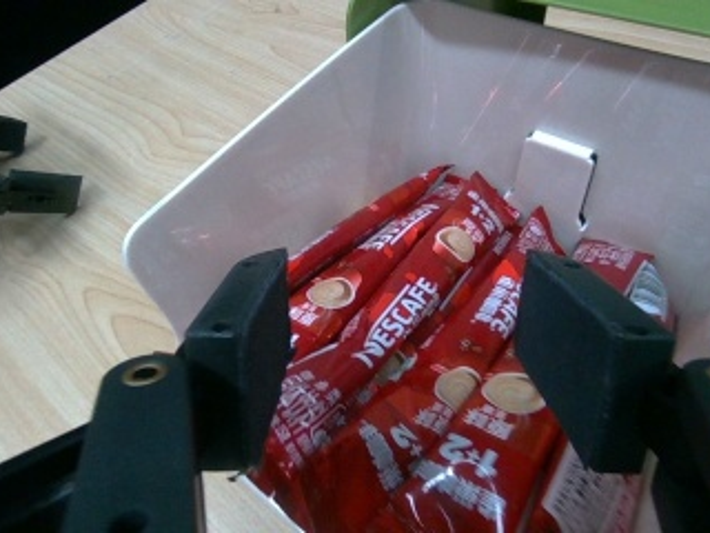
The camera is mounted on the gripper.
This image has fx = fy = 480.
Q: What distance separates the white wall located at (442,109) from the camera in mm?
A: 192
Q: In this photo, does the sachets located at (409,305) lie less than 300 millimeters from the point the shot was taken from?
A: yes
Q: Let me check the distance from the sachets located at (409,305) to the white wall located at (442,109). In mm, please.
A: 89
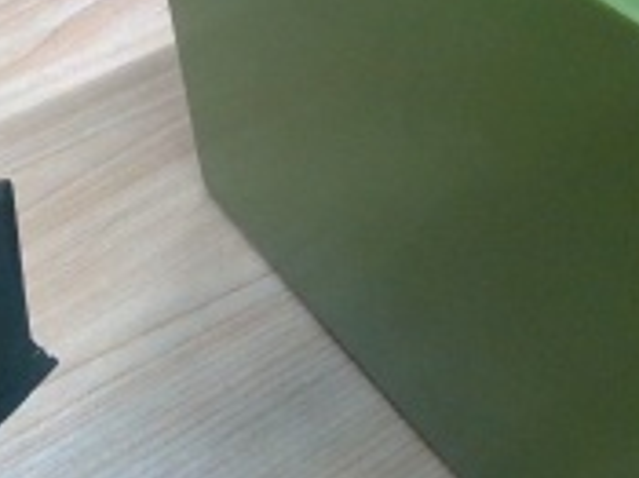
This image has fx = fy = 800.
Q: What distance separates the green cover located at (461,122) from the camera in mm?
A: 107
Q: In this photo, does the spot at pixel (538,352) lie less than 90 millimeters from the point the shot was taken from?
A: no
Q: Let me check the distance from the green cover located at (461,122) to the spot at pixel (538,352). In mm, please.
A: 38
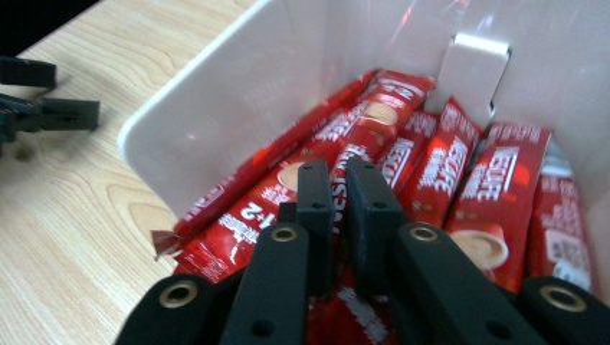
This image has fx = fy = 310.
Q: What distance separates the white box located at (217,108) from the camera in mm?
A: 112
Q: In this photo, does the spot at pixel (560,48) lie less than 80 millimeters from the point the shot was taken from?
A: no
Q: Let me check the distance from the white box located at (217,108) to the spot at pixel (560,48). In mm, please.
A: 134
